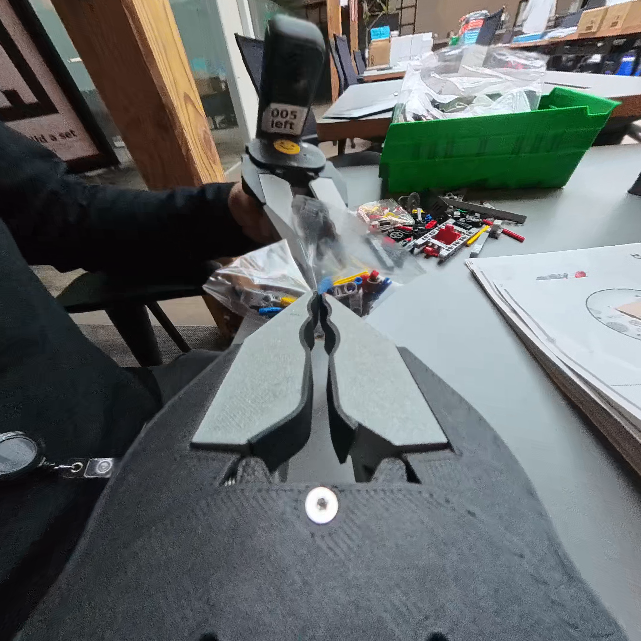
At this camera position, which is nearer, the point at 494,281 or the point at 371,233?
the point at 371,233

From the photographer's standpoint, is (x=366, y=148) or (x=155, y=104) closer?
(x=155, y=104)

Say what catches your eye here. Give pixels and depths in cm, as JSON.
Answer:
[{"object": "bag", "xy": [347, 288], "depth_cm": 14.3}]

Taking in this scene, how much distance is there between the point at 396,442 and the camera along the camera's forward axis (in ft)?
0.21

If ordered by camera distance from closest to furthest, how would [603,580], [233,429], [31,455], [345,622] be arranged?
1. [345,622]
2. [233,429]
3. [603,580]
4. [31,455]

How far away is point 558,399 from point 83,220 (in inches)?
18.91

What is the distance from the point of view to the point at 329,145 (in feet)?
10.90

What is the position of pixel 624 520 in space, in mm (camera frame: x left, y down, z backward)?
(-152, 100, -134)

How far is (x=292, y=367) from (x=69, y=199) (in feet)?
1.24

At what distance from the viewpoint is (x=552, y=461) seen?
6.13 inches

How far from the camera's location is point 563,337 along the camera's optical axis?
20.5 cm

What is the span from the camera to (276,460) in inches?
2.78

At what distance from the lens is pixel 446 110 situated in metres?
0.51

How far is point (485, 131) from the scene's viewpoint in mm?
383

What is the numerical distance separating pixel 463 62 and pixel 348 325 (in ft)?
2.19

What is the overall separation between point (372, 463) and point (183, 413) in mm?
51

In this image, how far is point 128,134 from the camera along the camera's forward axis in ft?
2.30

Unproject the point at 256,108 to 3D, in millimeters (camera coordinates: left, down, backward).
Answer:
(1023, -3381, -4279)
